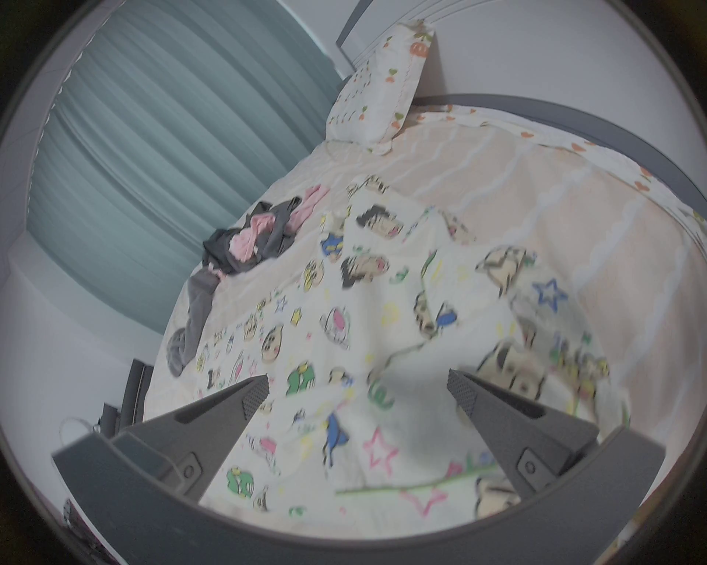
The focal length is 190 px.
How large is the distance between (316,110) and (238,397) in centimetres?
157.5

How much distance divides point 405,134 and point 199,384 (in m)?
0.743

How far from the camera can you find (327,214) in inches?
11.03

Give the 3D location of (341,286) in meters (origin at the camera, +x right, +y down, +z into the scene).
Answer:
(-0.012, 0.003, 0.203)

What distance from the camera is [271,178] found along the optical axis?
48.52 inches

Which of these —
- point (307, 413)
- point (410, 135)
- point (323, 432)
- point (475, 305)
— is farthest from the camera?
point (410, 135)

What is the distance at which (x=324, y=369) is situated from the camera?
17.9 centimetres

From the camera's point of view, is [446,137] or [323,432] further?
[446,137]

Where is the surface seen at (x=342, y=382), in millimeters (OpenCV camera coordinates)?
(-9, 87, 157)

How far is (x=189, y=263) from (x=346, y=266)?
1.905 m

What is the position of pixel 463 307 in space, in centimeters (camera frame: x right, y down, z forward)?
(7.3, 1.6, 11.5)

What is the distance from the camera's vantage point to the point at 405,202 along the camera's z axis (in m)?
0.227

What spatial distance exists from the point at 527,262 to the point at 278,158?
150.9cm

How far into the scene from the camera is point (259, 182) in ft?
4.003

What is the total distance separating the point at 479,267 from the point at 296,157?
4.863 ft

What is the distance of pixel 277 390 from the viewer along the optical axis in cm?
20.0

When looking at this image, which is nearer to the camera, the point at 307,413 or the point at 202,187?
the point at 307,413

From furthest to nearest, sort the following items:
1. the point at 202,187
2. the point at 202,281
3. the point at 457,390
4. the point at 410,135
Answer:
the point at 202,187 → the point at 202,281 → the point at 410,135 → the point at 457,390

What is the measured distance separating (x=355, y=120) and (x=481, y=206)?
481 mm

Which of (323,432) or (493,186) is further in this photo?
(493,186)

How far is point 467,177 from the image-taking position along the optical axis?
8.40 inches

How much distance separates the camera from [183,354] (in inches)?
15.37

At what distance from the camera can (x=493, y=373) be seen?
90 millimetres
